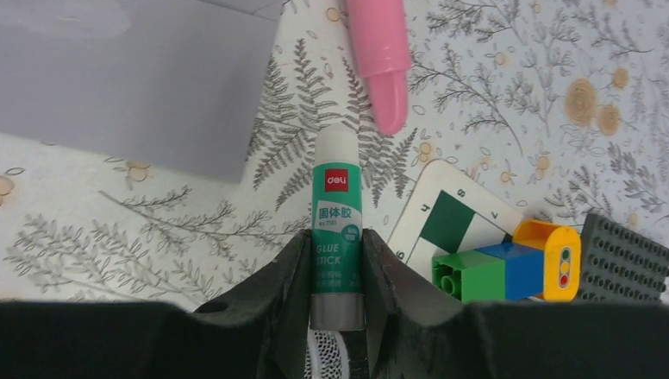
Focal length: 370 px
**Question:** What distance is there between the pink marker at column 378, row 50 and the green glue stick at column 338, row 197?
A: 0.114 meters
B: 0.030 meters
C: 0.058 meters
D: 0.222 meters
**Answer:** A

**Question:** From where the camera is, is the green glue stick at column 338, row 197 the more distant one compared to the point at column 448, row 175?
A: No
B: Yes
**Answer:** A

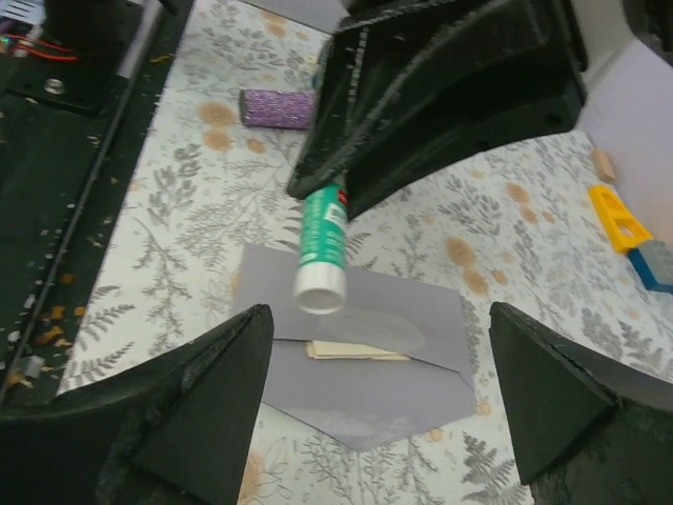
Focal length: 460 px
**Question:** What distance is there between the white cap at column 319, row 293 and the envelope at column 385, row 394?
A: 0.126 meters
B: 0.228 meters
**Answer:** B

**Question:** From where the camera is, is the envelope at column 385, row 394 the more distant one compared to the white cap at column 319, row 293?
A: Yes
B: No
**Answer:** A

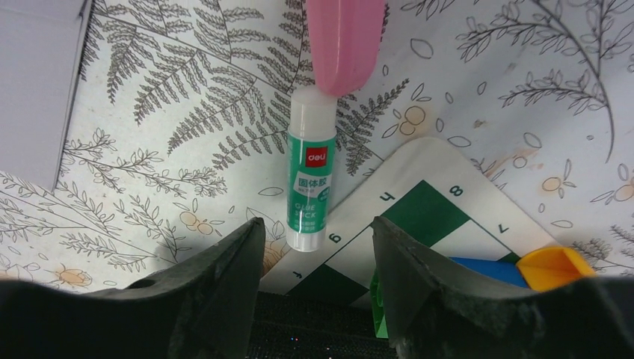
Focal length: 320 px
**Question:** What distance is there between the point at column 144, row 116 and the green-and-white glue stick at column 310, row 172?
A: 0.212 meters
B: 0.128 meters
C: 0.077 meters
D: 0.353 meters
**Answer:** C

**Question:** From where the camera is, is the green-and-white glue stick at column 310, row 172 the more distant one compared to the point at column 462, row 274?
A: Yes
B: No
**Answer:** A

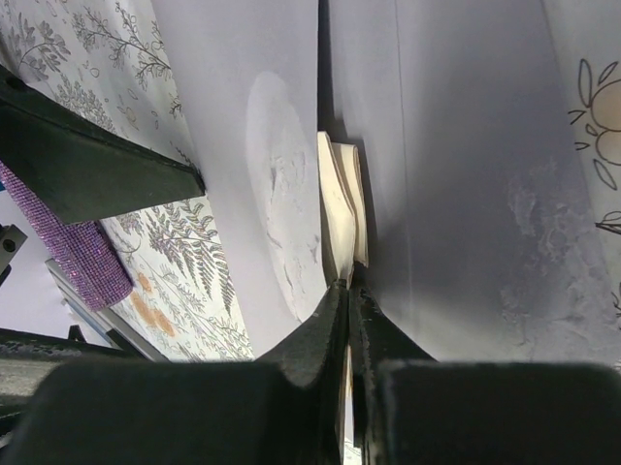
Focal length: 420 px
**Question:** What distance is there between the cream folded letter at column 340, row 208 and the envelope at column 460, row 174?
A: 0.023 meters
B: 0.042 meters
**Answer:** B

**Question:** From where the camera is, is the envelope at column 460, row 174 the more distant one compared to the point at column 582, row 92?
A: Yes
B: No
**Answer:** A

